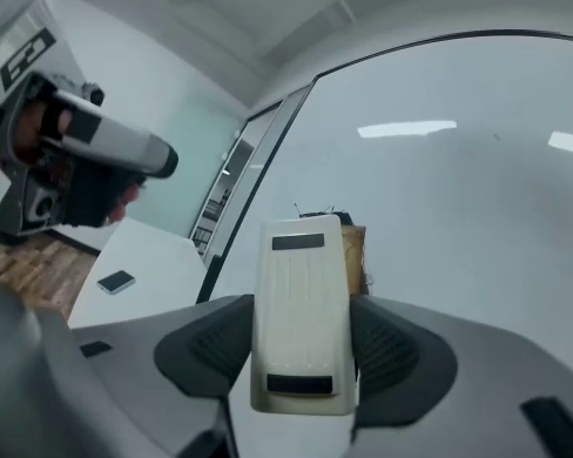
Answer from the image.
### If I'm looking through this camera, how far away is the eraser @ <300, 312>? Give it in centimetres. Reply in plain English.
The eraser @ <300, 312> lies at roughly 8.8 centimetres from the camera.

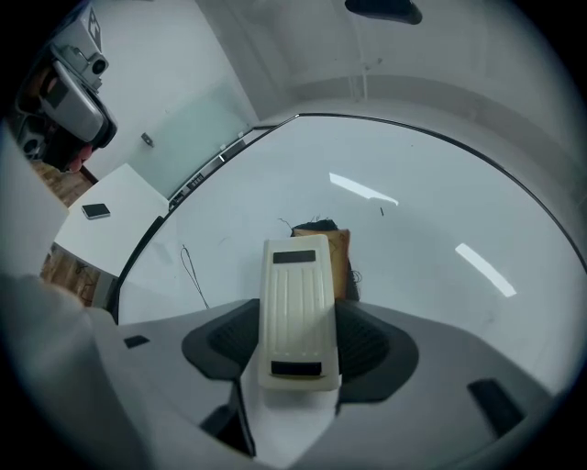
### If I'm looking through this camera, how far away is the dark scribble @ <316, 223>? Give it in centimetres. Reply in plain English.
The dark scribble @ <316, 223> lies at roughly 12.7 centimetres from the camera.

